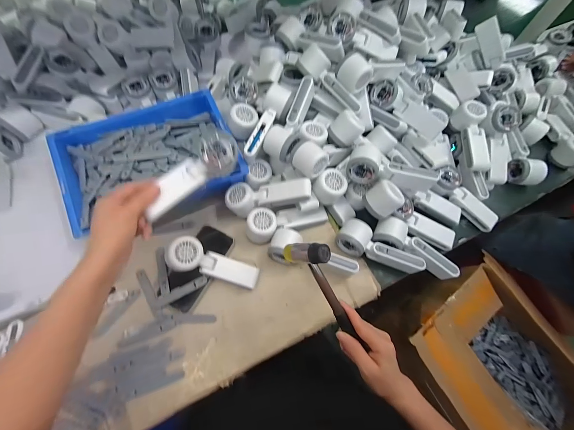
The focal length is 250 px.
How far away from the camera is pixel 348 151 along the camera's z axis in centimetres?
52.5

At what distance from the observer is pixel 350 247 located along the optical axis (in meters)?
0.494

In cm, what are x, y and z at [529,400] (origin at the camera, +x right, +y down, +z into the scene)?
(69.6, 53.2, 72.6)

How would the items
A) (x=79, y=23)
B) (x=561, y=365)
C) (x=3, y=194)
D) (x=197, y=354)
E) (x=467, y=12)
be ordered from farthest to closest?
(x=467, y=12) > (x=561, y=365) > (x=79, y=23) > (x=3, y=194) > (x=197, y=354)

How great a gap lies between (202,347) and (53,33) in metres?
0.752

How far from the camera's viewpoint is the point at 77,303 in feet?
0.915

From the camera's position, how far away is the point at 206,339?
0.437m

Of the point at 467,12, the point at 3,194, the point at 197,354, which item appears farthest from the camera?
the point at 467,12

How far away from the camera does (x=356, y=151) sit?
19.38 inches

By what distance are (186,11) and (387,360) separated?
0.941 m

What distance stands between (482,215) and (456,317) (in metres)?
0.325

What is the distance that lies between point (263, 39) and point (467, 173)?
55.4 centimetres

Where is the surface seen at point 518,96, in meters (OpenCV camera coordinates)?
(0.598, -0.308, 0.655)

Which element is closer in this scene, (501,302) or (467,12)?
(501,302)

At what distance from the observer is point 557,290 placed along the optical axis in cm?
83.4

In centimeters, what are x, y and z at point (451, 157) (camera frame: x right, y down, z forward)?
(38.5, -13.5, 59.2)

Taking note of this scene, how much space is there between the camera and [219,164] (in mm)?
374

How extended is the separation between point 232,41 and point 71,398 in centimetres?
86.2

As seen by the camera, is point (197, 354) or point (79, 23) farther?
point (79, 23)

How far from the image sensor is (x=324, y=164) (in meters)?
0.474

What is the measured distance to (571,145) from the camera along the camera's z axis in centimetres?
60.3

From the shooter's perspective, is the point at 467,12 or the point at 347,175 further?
the point at 467,12

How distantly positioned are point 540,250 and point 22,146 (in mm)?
1445
